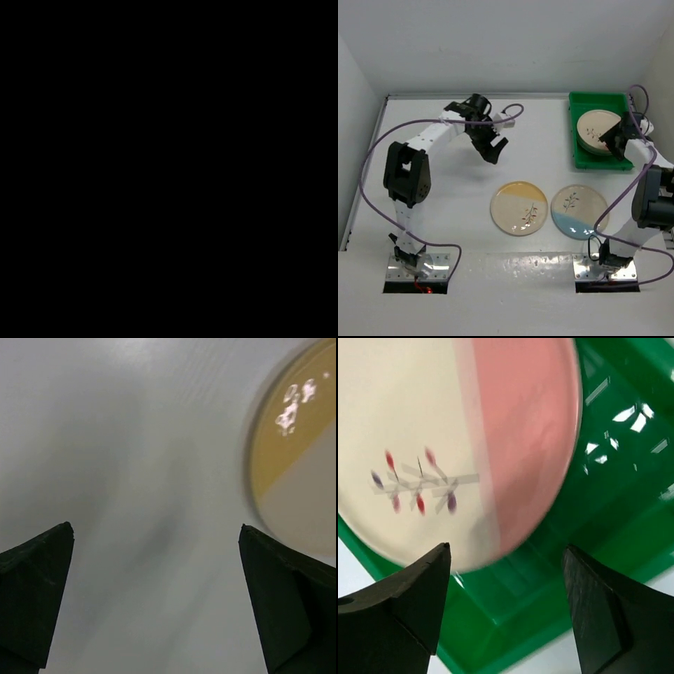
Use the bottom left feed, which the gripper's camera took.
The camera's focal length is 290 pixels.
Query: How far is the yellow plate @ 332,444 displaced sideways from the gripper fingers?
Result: right by 0.149 m
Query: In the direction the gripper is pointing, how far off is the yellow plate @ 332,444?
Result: ~0.115 m
